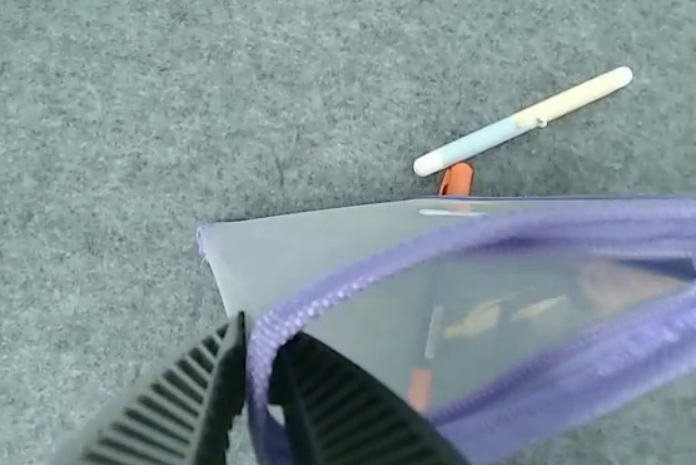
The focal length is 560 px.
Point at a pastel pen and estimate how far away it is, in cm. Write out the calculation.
Position in the image: (521, 125)
Edge pixels: (414, 171), (631, 74)
Size in pixels = sqrt((631 - 414)^2 + (171 - 74)^2) = 238 px
Actual size ≈ 14.2 cm
Depth = focal length * actual size / size in pixels = 560 * 14.2 / 238 = 33.4 cm
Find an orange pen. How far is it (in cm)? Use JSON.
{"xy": [458, 179], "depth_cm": 31.1}
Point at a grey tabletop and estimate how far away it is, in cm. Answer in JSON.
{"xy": [83, 89], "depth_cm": 32.5}
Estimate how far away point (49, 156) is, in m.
0.315
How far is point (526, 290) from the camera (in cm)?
26.6
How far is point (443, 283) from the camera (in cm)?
27.3
